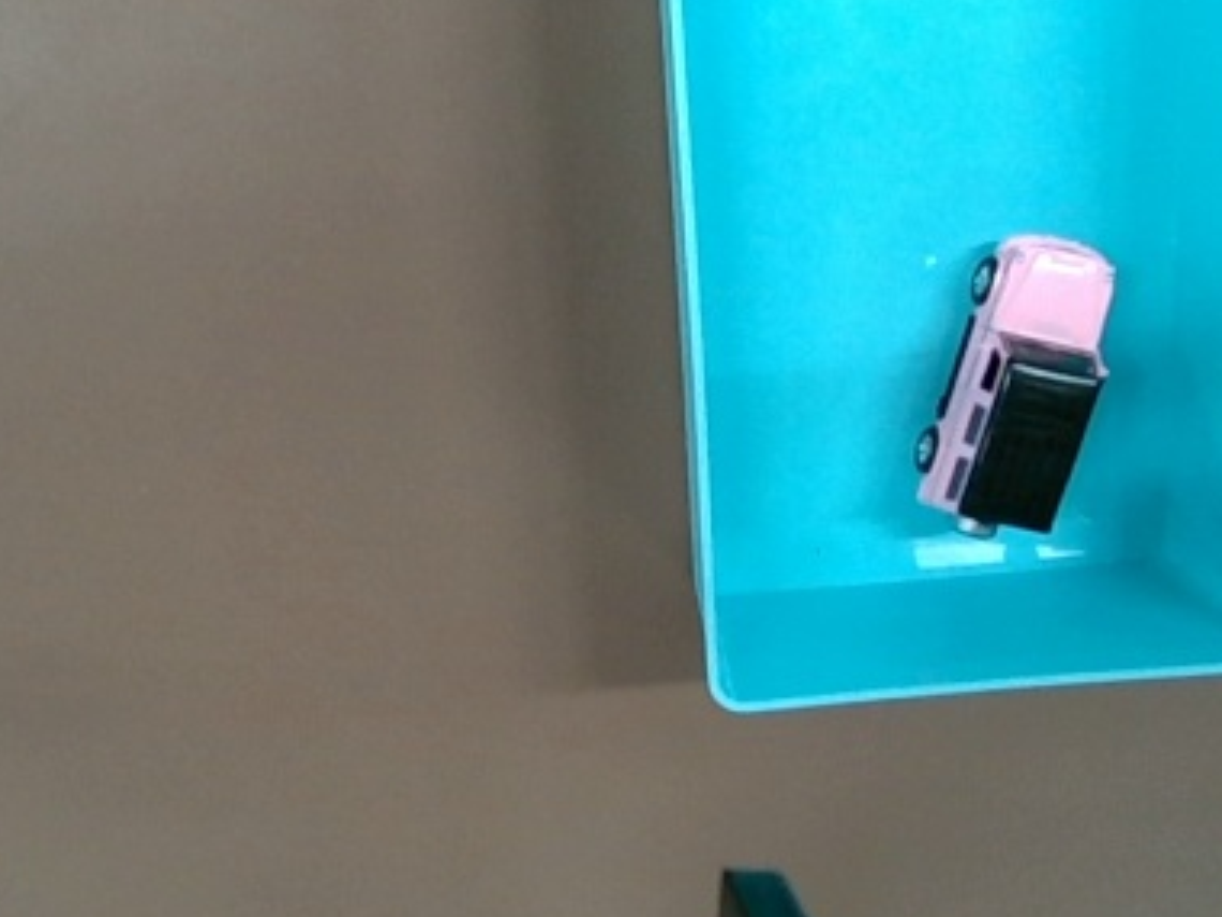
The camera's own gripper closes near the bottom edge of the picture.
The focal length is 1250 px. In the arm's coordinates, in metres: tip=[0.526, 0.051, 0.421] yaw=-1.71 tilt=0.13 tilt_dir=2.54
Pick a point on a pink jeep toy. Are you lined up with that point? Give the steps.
Pink jeep toy: pixel (1001, 442)
Going straight down, the gripper lands at: (464, 385)
Error right in the picture: about 0.212 m
Error up in the picture: about -0.016 m
Picture right, in the arm's axes = (cos(yaw), sin(yaw)) = (cos(-1.71), sin(-1.71)) = (-0.139, -0.990)
Picture up, in the arm's axes = (-sin(yaw), cos(yaw)) = (0.990, -0.139)
Move = error right * picture right + error up * picture up = 0.212 * (-0.139, -0.990) + (-0.016) * (0.990, -0.139) = (-0.045, -0.208) m
Goal = tip + move = (0.526, 0.051) + (-0.045, -0.208) = (0.481, -0.157) m
Length of the move = sqrt((-0.045)^2 + (-0.208)^2) = 0.213 m
Lined up (within 0.02 m)? 0.213 >= 0.02, so no
